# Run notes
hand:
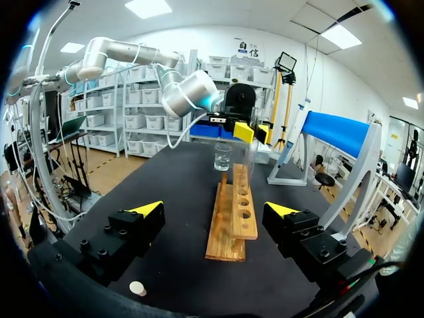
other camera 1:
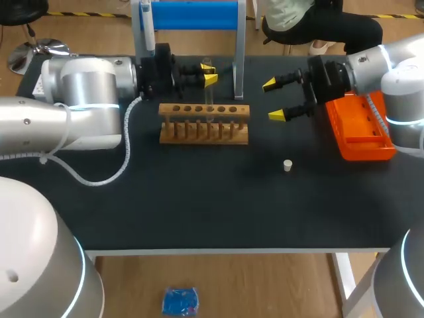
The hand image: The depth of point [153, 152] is 2.12 metres.
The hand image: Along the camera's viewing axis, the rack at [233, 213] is 0.20 metres out.
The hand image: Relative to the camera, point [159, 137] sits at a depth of 2.34 metres.
